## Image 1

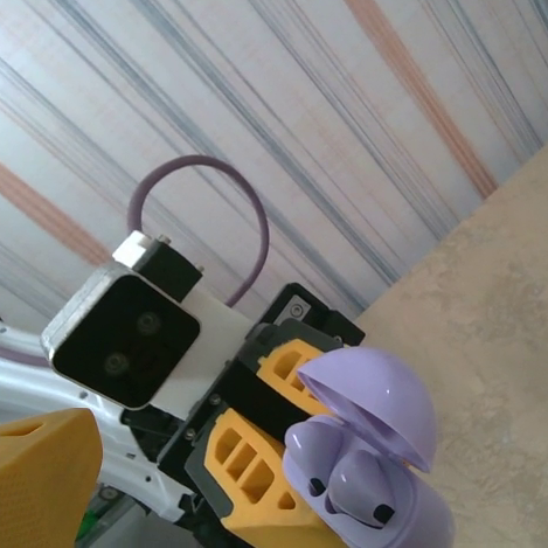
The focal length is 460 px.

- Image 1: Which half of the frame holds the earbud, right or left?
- right
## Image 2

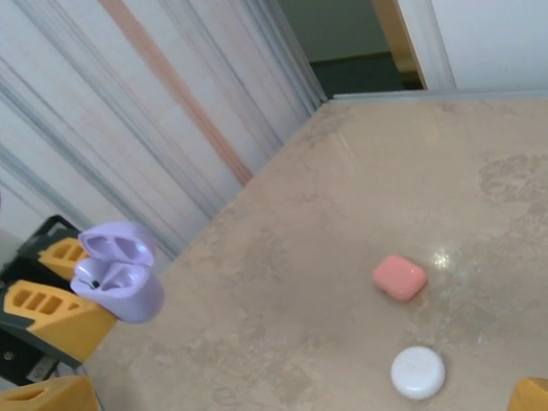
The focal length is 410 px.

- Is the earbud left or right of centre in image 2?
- left
